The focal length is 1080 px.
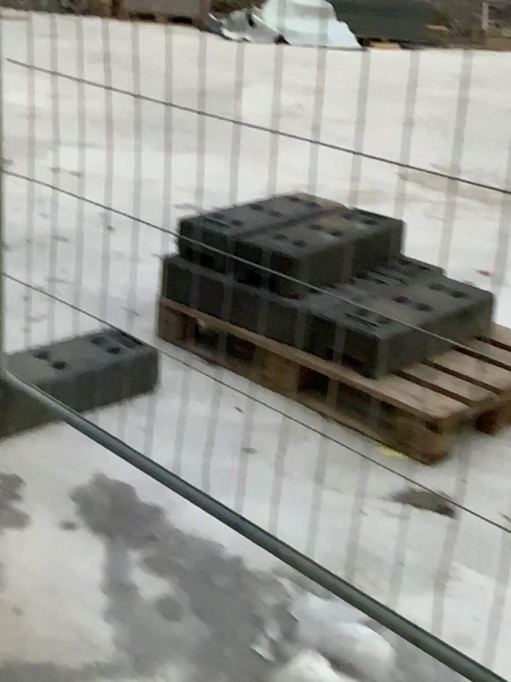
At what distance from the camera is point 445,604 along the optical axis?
249 cm

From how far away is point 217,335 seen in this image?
3.49 meters

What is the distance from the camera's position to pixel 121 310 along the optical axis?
3.82 metres

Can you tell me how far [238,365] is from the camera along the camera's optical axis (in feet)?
11.4

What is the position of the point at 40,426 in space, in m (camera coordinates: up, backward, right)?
(-0.24, -3.06, -0.61)

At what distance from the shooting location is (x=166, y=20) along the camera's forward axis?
2.23 m

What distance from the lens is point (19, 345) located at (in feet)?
11.2

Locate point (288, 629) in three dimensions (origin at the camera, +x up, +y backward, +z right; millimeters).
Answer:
(-608, -2323, 68)

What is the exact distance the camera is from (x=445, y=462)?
3.11 meters

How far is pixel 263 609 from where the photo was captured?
2.38 metres

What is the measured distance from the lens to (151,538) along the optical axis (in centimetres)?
260

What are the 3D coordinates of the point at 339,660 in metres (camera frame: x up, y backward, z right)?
(-0.65, -2.25, 0.17)
